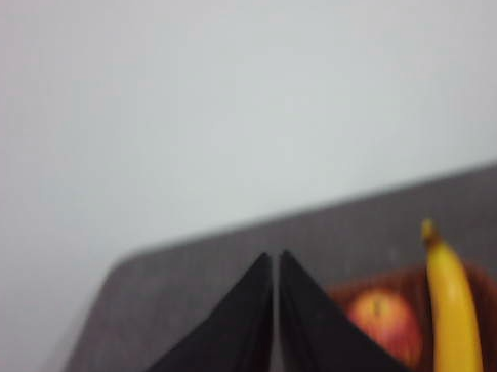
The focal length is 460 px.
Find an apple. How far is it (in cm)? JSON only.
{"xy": [381, 313], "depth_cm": 41.7}
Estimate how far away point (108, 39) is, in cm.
68.2
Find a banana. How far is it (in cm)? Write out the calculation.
Pixel: (458, 356)
Edge pixels: (432, 308), (474, 305)
Size in pixels = sqrt((474 - 432)^2 + (308 - 305)^2) = 42 px
Real size: about 3.7 cm
Depth = focal length * real size / size in pixels = 460 * 3.7 / 42 = 40.5 cm
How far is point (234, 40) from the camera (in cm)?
70.2
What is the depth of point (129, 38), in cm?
68.5
